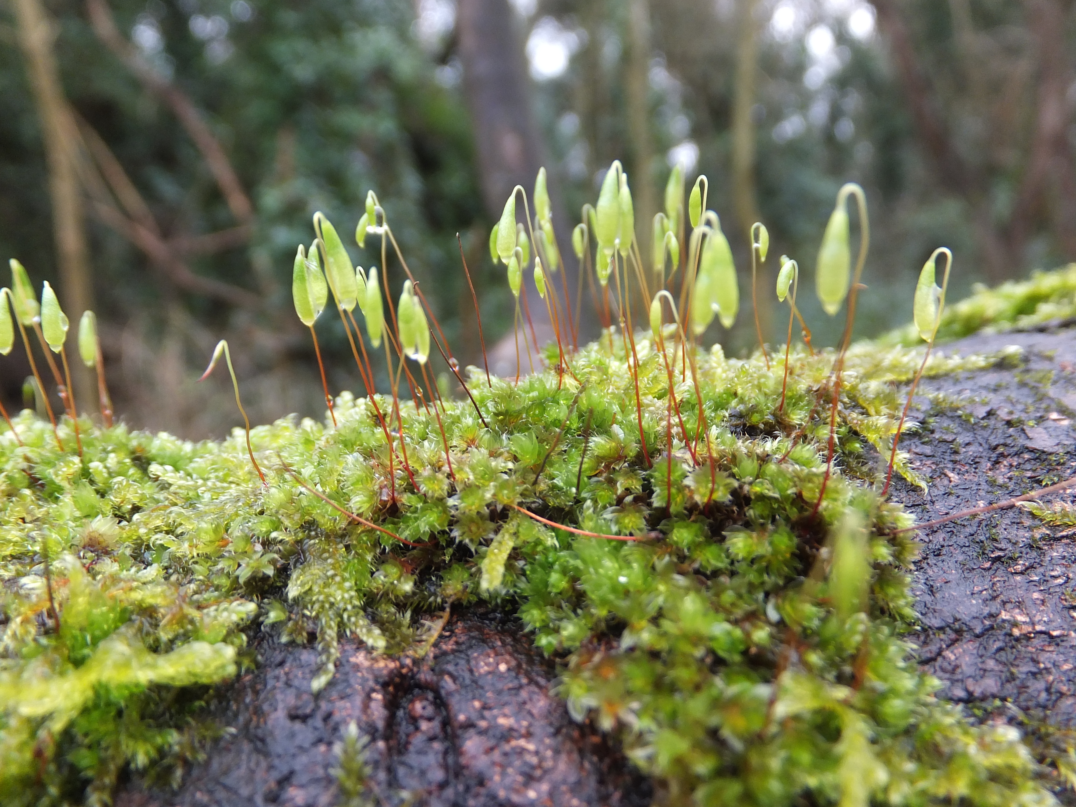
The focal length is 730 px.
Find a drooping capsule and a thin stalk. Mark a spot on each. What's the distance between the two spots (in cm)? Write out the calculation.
Drooping capsule: at (834, 262), depth ≈ 2.7 cm
Thin stalk: at (847, 330), depth ≈ 3.1 cm
Offset across the image ≈ 0.3 cm
Depth offset = 3.1 − 2.7 = 0.4 cm
Total distance = √(offset across the image² + depth offset²) = √(0.3² + 0.4²) = 0.5 cm
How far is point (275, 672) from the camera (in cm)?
3.1
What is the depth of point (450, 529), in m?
0.036
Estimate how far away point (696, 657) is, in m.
0.029
